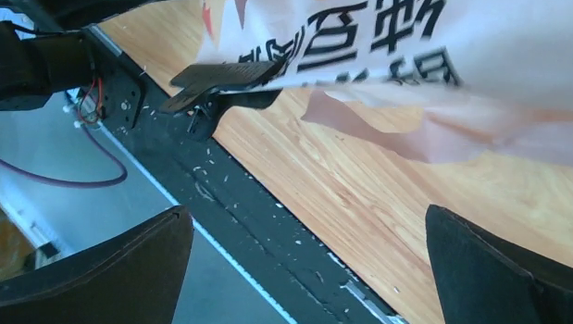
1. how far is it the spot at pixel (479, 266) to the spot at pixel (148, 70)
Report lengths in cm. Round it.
43 cm
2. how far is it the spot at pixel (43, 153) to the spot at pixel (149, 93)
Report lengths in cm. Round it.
33 cm
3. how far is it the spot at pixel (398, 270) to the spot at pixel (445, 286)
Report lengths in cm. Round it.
25 cm
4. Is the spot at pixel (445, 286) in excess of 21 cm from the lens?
No
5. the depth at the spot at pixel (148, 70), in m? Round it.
0.46 m
